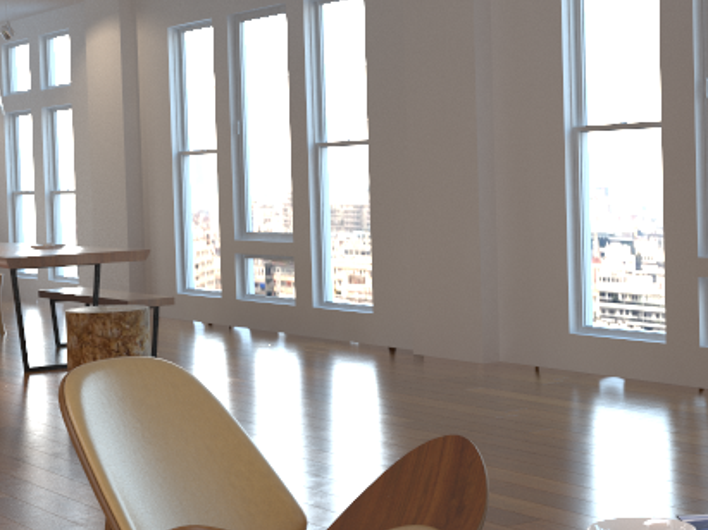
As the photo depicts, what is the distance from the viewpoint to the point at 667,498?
5081 millimetres

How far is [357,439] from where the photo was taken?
6.43m

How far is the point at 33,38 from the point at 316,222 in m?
5.14

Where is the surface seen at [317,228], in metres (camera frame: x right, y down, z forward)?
(-0.25, -0.26, 10.58)

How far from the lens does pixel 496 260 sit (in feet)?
29.1

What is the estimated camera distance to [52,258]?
8825mm

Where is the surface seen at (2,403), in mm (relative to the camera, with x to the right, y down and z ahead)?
(-1787, 705, 7863)

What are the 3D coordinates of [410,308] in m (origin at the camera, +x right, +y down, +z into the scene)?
(0.36, 0.28, 9.61)

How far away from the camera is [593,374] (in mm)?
8206

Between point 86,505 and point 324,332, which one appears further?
point 324,332

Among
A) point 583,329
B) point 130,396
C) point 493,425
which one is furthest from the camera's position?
point 583,329

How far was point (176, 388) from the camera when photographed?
10.8ft

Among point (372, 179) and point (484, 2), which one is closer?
point (484, 2)

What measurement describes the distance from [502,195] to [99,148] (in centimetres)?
531

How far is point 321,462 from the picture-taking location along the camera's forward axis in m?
5.95

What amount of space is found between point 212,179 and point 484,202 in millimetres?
3599

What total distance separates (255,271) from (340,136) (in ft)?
4.91

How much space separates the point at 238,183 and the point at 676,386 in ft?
15.5

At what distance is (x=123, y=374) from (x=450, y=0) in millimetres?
6017

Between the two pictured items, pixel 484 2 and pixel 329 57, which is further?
pixel 329 57

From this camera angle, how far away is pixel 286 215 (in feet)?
36.0

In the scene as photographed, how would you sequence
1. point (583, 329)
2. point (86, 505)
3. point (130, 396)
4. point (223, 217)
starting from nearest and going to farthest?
point (130, 396) → point (86, 505) → point (583, 329) → point (223, 217)

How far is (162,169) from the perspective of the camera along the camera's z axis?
12403 millimetres
